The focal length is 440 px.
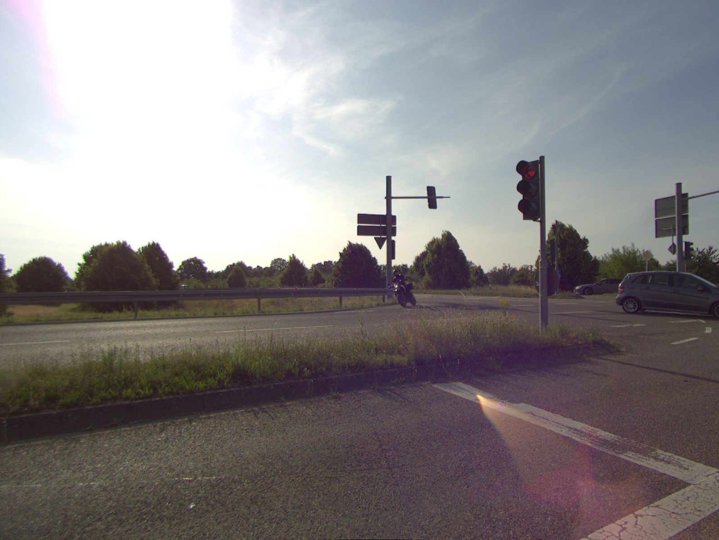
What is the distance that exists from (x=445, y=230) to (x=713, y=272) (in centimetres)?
4248

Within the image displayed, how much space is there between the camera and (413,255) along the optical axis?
7197cm

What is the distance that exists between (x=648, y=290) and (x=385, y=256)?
14240 millimetres

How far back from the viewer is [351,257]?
66.3 meters

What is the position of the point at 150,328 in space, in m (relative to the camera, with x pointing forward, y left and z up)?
(10.48, 4.85, -1.31)

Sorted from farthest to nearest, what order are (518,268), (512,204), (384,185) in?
1. (518,268)
2. (384,185)
3. (512,204)

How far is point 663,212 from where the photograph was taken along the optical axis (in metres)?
30.1

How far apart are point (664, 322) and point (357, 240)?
5691 cm

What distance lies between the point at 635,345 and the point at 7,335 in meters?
12.8

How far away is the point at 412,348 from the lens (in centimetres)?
669

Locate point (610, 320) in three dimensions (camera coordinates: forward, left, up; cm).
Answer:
(1311, -757, -146)

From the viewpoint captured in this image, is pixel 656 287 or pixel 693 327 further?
pixel 656 287

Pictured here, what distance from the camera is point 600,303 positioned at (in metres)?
19.8

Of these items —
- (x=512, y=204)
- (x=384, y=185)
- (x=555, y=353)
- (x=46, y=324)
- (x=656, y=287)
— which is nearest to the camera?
(x=555, y=353)

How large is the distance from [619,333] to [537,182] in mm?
4309

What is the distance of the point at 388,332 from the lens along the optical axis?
7.65m

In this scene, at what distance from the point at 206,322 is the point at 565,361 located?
883 centimetres

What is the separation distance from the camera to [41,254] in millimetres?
75538

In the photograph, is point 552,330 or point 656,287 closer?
point 552,330

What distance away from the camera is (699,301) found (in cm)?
1518

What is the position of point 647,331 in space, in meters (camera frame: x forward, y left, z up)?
(10.72, -7.16, -1.46)

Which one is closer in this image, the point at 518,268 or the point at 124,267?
the point at 124,267

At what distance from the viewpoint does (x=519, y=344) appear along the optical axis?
7.59 metres
